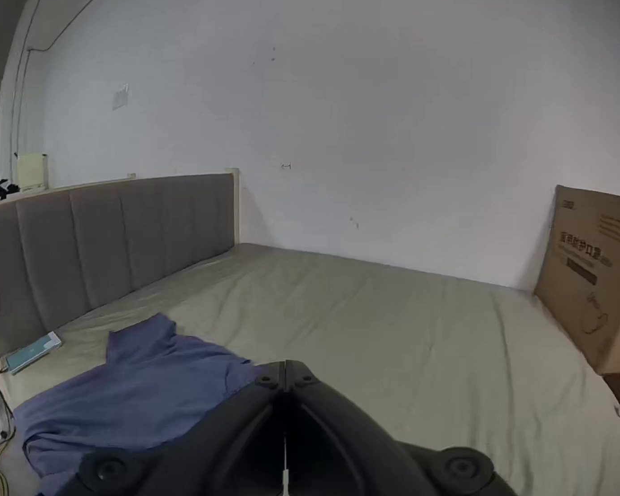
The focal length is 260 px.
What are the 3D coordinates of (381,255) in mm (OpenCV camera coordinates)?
(314, 31, 1092)

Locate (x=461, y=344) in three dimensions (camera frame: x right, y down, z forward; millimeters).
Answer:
(388, 233, 545)

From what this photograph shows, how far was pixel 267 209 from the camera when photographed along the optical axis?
47.68 inches

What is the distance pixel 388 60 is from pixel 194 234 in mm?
1076

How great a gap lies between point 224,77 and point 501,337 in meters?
1.58

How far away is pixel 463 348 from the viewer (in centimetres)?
52.7

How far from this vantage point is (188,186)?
86.7 centimetres

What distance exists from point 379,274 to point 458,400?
0.61m

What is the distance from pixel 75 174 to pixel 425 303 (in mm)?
3037

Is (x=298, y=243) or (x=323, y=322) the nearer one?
(x=323, y=322)

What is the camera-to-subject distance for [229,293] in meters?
0.72

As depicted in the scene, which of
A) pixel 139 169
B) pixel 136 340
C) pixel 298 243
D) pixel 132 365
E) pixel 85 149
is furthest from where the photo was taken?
pixel 85 149

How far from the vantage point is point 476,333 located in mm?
587

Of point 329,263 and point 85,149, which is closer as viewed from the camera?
point 329,263

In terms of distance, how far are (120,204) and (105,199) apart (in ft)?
0.17

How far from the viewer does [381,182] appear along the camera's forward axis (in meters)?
1.02

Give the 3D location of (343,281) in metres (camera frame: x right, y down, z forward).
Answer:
(0.117, 0.114, 0.878)

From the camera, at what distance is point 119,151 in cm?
144.6

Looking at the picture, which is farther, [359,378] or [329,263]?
[329,263]

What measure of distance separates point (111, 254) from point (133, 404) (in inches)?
18.58

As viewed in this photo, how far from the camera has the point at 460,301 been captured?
0.77 m

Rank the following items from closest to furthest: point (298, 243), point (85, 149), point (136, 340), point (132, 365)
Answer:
point (132, 365)
point (136, 340)
point (298, 243)
point (85, 149)

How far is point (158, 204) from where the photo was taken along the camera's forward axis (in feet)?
2.42
